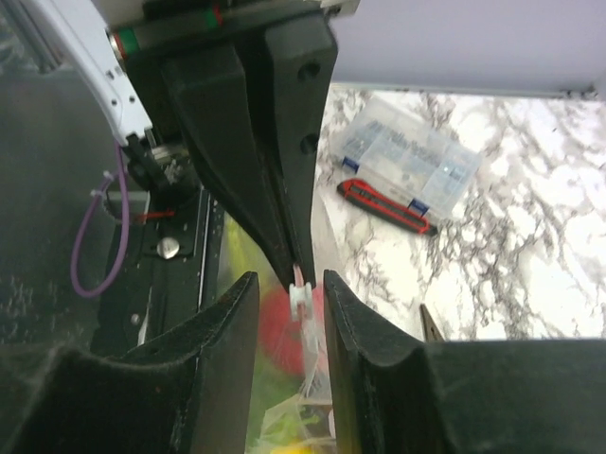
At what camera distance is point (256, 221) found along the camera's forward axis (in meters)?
0.153

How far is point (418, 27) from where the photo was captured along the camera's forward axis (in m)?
0.633

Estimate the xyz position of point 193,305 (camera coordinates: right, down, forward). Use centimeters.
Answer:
(-14.6, 9.9, 48.5)

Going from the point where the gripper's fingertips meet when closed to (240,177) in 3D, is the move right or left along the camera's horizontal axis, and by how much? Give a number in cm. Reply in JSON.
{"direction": "left", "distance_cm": 1.8}

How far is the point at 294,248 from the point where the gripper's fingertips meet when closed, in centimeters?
2.3

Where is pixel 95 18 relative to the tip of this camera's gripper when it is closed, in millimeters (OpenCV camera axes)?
(-201, -227, 212)

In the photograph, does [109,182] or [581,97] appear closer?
[109,182]

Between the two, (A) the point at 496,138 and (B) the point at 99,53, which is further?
(A) the point at 496,138

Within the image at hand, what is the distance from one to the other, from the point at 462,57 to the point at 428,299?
1.549 ft

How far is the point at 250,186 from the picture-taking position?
143 millimetres

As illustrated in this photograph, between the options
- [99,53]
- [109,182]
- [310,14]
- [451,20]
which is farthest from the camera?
[451,20]

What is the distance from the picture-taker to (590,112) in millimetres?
700

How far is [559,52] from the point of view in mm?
687

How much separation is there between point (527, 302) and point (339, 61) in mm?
514

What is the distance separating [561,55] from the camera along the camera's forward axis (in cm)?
69.4

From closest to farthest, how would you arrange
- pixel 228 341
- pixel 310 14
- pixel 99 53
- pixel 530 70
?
1. pixel 228 341
2. pixel 310 14
3. pixel 99 53
4. pixel 530 70

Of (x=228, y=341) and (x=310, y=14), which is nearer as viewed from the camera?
(x=228, y=341)

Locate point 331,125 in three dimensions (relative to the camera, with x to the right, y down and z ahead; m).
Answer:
(0.045, -0.178, 0.637)

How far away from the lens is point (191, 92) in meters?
0.103

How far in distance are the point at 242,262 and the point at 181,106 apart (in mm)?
220

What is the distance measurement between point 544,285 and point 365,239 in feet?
0.877

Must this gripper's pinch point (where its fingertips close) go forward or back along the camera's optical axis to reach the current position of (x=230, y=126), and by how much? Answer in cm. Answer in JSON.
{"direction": "back", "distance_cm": 3.0}

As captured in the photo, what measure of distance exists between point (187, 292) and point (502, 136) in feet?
1.922

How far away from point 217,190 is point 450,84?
2.425ft

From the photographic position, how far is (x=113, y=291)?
481 millimetres

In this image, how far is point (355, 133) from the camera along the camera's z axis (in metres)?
0.589

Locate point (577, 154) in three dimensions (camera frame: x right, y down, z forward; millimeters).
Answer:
(481, -132, 650)
